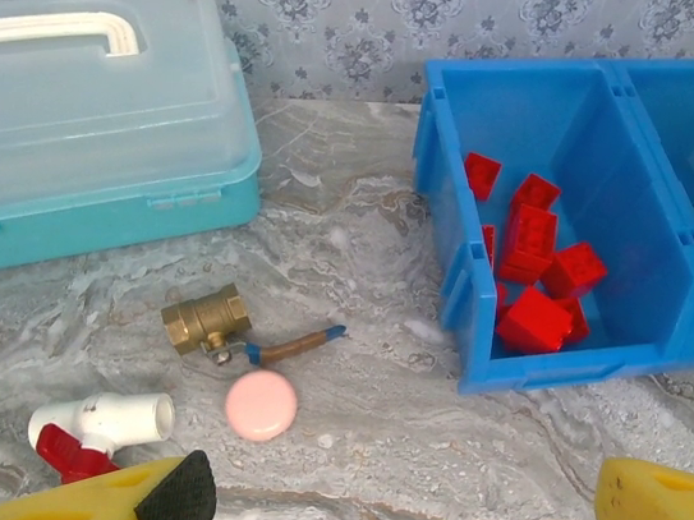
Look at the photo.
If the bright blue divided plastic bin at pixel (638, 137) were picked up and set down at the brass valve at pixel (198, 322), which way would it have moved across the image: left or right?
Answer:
Left.
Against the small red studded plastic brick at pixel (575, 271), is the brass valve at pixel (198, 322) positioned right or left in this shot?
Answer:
Left.
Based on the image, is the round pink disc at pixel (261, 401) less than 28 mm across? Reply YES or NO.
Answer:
NO.
